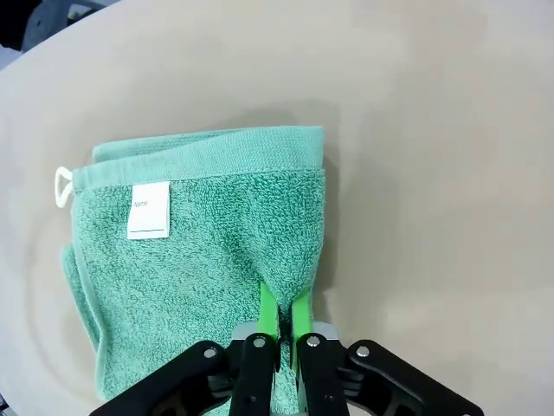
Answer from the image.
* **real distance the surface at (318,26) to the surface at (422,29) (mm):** 58
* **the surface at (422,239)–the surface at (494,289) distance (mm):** 54
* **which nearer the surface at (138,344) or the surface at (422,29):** surface at (422,29)
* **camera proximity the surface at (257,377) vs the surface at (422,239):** surface at (257,377)
